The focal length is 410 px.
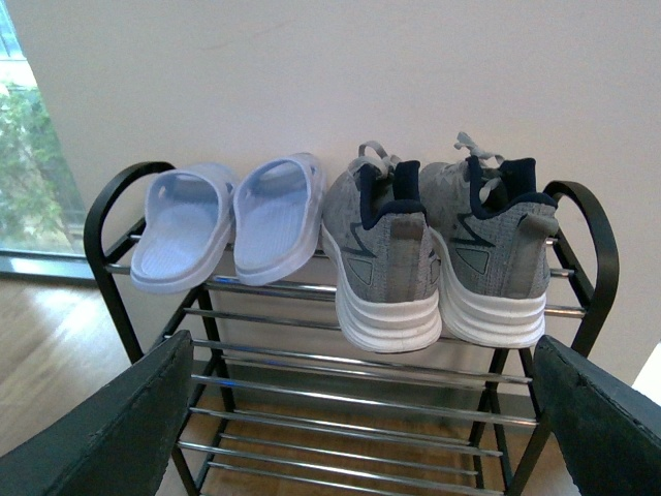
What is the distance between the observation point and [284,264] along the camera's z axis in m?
0.359

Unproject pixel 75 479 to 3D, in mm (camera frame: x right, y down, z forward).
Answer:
(-37, 33, 60)

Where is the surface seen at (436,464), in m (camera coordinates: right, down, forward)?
(0.206, 0.413, 0.797)

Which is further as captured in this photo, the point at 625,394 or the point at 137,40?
the point at 137,40

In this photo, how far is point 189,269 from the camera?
38.9 cm

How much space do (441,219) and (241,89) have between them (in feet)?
1.018

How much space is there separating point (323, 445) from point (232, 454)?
0.587 ft

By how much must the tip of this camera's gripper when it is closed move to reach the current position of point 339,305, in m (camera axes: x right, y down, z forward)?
(-0.001, 0.022, 0.247)

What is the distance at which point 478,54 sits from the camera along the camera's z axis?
1.438 feet

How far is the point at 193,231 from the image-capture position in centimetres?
42.6

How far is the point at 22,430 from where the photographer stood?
34.00 inches

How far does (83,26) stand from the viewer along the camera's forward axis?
491mm

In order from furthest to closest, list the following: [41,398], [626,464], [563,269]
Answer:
[41,398], [563,269], [626,464]

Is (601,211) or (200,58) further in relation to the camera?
(200,58)

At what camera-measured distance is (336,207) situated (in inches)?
14.13

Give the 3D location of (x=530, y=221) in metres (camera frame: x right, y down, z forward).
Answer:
(0.131, -0.020, 0.269)

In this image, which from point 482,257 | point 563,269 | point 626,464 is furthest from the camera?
point 563,269

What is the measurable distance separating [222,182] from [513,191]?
0.303 m

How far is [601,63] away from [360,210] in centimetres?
33.0

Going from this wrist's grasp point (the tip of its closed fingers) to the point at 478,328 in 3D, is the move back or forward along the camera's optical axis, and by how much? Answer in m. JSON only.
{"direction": "forward", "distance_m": 0.211}

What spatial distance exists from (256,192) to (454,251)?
0.769ft

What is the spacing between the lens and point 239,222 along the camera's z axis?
422 mm

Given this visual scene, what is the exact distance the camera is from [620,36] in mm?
412

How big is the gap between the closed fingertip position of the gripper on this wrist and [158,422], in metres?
0.048

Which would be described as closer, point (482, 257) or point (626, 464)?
point (626, 464)

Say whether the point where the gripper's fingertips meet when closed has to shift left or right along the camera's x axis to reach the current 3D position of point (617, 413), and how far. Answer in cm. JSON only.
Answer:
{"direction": "right", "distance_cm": 4.3}

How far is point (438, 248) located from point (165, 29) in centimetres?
40.8
